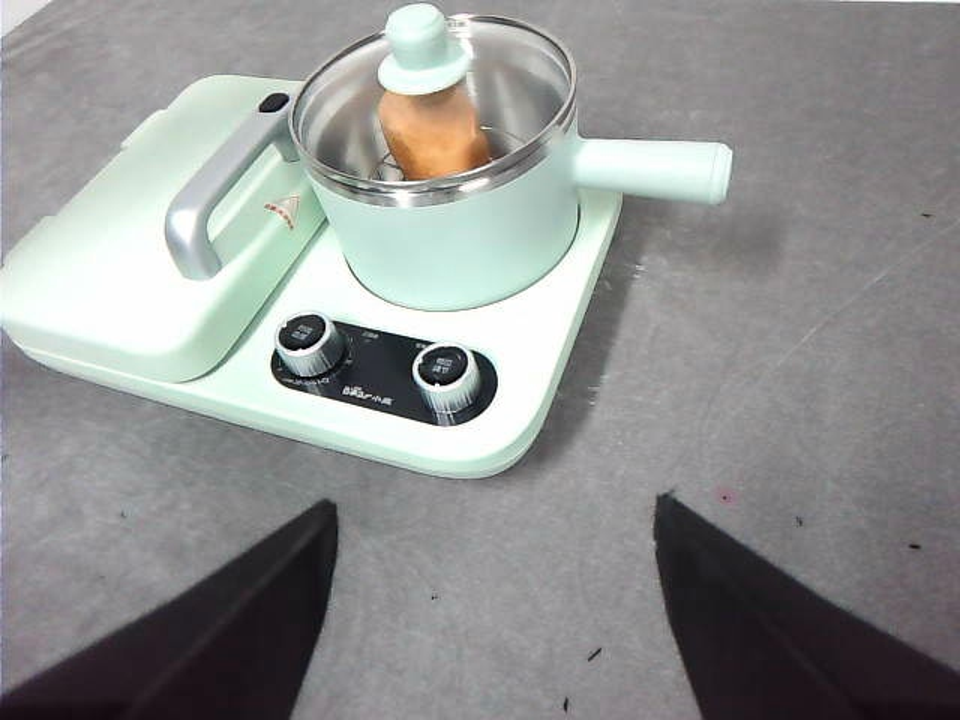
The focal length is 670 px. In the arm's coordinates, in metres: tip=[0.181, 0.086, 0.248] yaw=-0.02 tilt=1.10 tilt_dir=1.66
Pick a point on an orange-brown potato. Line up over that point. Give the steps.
Orange-brown potato: at (431, 132)
Going straight down, the gripper lands: below the image
Offset right in the image ≈ -0.051 m
Offset up in the image ≈ 0.276 m
Image right, in the arm's axes = (cos(yaw), sin(yaw)) = (cos(-0.02), sin(-0.02)) = (1.000, -0.020)
Image up, in the arm's axes = (-sin(yaw), cos(yaw)) = (0.020, 1.000)
Move = offset right × image right + offset up × image up = -0.051 × (1.000, -0.020) + 0.276 × (0.020, 1.000) = (-0.045, 0.277) m
Target = tip + move = (0.181, 0.086) + (-0.045, 0.277) = (0.136, 0.363) m
Distance to move = √((-0.045)² + 0.277²) = 0.281 m
Lined up to begin with (within 0.02 m)? 0.281 ≥ 0.02, so no
